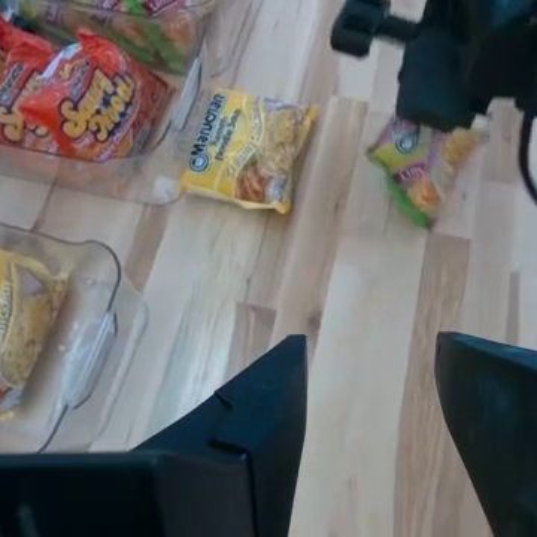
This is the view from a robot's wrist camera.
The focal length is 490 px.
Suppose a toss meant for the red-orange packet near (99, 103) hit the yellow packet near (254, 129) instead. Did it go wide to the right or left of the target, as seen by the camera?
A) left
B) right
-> B)
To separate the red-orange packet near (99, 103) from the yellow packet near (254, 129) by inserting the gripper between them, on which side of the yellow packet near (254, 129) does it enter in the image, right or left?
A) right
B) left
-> B)
